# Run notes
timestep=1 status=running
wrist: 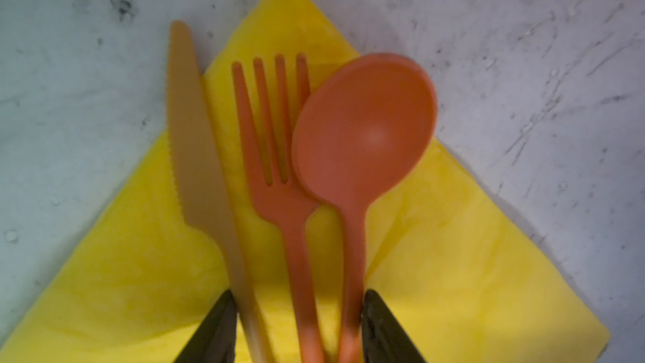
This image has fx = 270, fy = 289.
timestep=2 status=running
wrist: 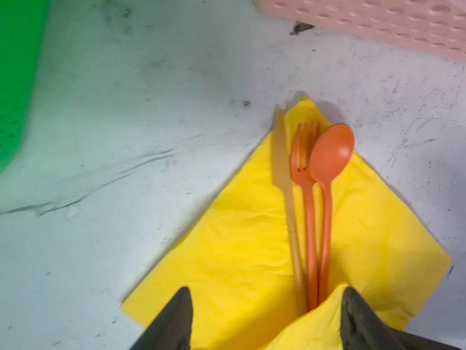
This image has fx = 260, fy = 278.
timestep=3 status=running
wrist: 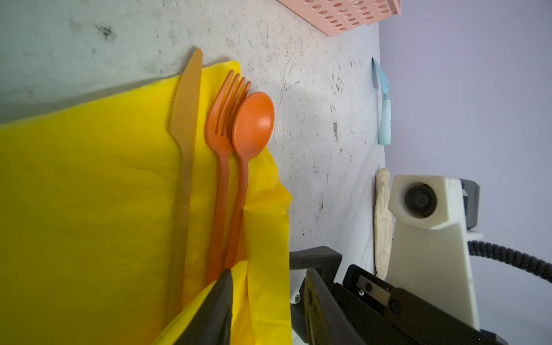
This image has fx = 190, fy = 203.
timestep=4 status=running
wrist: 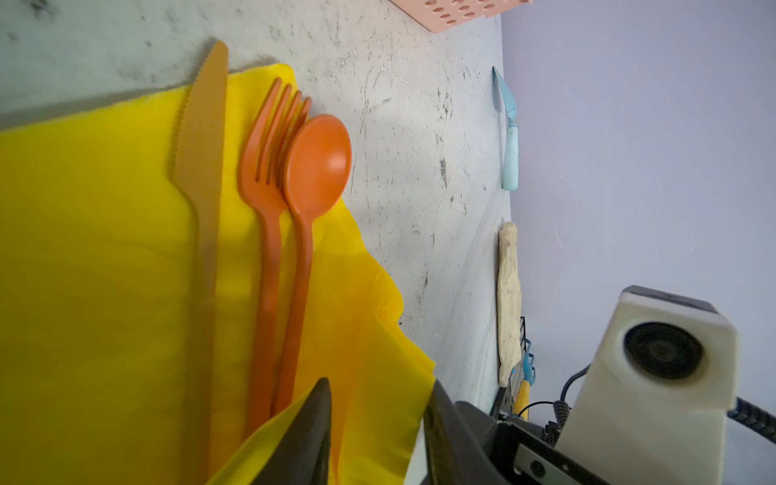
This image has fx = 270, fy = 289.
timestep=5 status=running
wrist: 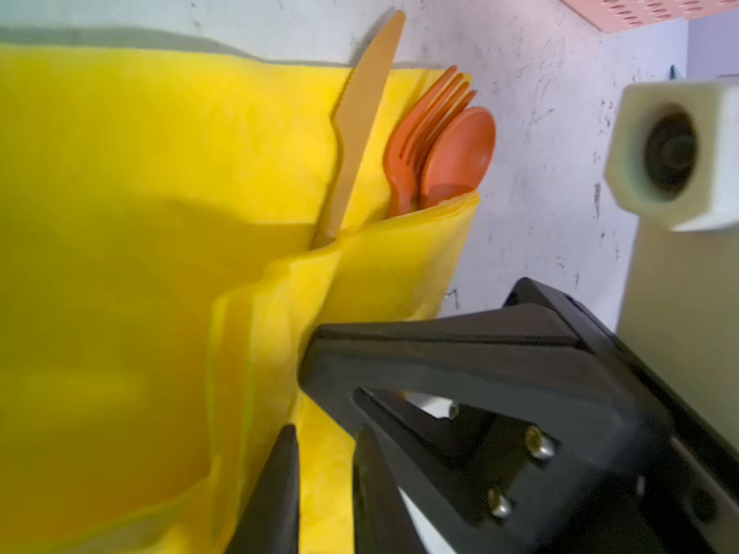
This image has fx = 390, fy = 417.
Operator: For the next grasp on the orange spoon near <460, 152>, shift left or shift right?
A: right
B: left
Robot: A: right
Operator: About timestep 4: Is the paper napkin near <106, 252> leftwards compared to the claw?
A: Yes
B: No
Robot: A: Yes
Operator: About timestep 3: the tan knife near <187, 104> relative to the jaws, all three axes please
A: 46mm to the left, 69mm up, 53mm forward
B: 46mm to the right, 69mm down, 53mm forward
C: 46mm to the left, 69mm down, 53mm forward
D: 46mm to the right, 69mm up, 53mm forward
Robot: A: 46mm to the left, 69mm up, 53mm forward
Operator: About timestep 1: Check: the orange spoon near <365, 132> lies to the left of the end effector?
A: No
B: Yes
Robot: A: No
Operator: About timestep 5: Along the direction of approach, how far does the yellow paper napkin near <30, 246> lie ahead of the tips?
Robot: 9mm
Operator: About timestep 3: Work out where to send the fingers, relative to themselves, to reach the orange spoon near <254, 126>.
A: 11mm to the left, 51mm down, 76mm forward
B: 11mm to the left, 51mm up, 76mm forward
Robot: B: 11mm to the left, 51mm up, 76mm forward
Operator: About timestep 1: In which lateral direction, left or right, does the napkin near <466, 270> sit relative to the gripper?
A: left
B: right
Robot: B: right
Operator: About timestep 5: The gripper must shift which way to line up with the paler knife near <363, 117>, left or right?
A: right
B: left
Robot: A: right
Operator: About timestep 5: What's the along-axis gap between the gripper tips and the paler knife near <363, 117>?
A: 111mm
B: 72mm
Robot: B: 72mm
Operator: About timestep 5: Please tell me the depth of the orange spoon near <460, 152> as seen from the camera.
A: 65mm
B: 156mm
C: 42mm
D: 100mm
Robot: B: 156mm
